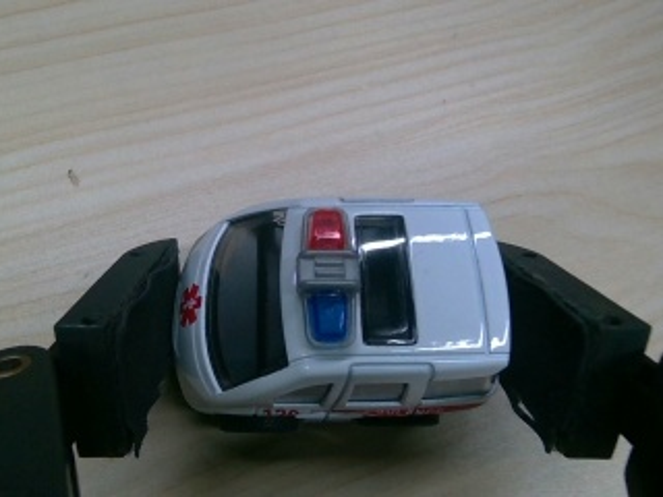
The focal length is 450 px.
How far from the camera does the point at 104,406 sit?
60 millimetres

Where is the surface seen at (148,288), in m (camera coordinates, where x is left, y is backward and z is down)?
(0.030, -0.070, 0.007)

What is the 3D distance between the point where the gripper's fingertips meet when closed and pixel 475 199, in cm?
4.5

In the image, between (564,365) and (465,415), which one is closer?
(564,365)

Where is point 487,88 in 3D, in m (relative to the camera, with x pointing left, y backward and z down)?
(-0.047, -0.140, -0.048)

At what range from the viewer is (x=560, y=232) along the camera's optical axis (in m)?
0.123

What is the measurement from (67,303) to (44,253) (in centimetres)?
1.5

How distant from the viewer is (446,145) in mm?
130

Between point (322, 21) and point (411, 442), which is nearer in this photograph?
point (411, 442)

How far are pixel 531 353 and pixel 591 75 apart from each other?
4.31 inches

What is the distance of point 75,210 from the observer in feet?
0.368

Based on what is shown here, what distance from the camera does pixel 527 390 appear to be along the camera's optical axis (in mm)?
77

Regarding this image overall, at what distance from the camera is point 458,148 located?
0.130m

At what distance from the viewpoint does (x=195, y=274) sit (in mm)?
75

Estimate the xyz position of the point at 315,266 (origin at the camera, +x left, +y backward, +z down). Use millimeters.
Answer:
(2, -60, 2)

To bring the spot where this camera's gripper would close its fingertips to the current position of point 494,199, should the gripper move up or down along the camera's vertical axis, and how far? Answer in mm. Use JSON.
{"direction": "up", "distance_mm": 21}

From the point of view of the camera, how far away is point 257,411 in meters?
0.071

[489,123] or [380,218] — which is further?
[489,123]

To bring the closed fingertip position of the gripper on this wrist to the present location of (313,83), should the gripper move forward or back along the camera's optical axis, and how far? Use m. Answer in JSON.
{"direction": "forward", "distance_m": 0.021}

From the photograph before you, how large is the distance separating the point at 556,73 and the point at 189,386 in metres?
0.140

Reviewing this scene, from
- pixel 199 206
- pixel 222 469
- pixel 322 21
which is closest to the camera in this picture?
pixel 222 469

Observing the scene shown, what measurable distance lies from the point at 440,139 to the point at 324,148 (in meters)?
0.033

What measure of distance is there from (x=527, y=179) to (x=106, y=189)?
4.50 inches

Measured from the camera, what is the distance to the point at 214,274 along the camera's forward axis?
2.89 inches

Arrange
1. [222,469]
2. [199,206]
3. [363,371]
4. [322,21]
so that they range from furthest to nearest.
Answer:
[322,21] → [199,206] → [222,469] → [363,371]

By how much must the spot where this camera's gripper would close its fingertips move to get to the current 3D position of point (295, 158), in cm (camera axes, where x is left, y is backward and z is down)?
(0.9, -1.0, -3.2)

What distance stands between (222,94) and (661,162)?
0.415 ft
